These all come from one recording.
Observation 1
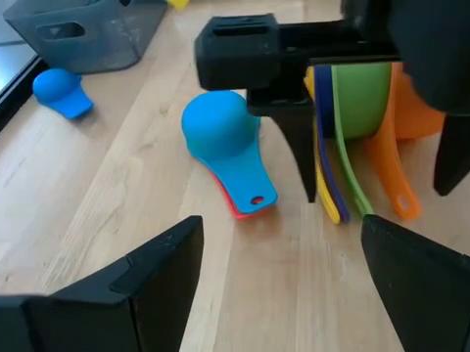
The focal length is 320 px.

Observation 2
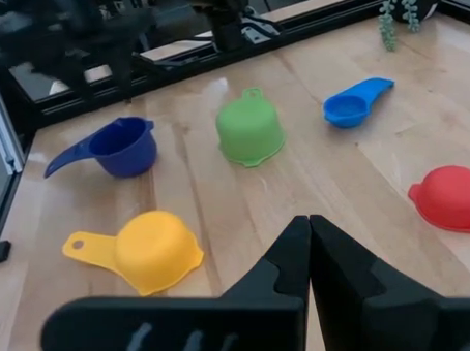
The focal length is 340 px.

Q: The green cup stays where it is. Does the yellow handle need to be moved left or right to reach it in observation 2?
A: right
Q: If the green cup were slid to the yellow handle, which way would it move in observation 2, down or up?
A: down
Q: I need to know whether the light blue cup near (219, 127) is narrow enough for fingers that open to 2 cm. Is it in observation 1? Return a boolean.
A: false
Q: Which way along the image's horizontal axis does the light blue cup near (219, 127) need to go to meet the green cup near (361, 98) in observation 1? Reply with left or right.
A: right
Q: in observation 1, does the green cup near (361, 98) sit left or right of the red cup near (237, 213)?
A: right
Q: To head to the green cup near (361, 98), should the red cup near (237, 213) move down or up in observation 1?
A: up
